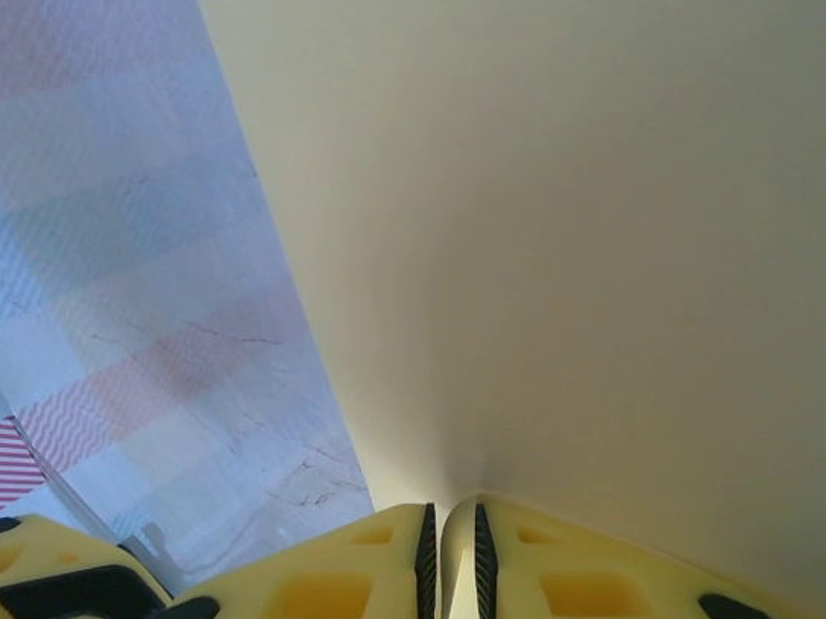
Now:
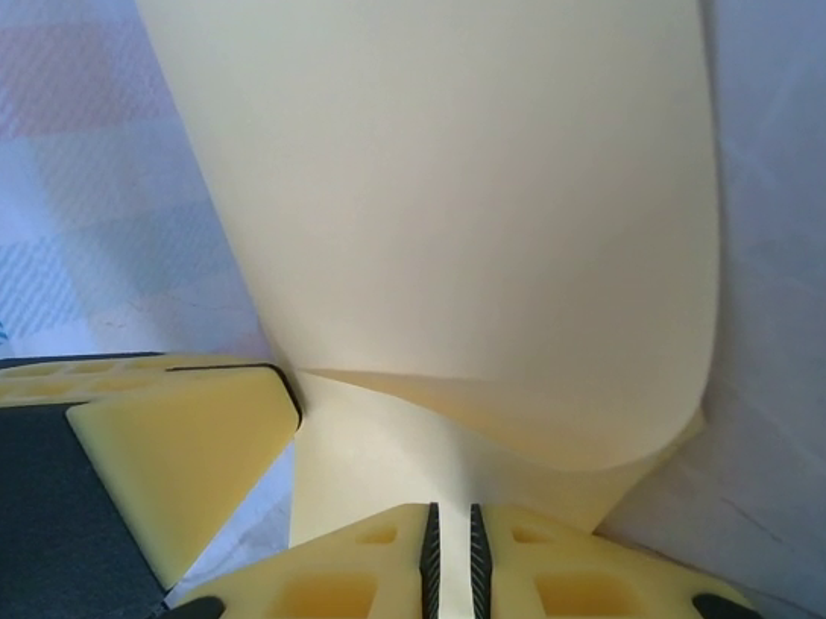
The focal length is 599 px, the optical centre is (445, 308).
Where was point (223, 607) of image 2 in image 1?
on the gripper
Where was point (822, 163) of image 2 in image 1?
out of view
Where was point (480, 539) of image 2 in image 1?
on the gripper
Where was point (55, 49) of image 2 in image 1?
[4, 25]
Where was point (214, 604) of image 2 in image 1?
on the gripper
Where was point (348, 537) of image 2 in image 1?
on the gripper
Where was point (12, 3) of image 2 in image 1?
out of view
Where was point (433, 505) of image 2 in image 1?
on the gripper
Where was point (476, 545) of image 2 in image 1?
on the gripper
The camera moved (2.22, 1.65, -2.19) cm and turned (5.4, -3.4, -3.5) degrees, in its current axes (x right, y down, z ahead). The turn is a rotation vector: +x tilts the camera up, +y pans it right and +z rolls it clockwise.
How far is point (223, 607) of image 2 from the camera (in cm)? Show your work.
Same point in image 1: it moves with the camera, so can't triangulate
Depth ≈ 6.1 cm
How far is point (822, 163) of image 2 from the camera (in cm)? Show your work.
Same point in image 1: out of view, so can't triangulate
Depth ≈ 4.7 cm
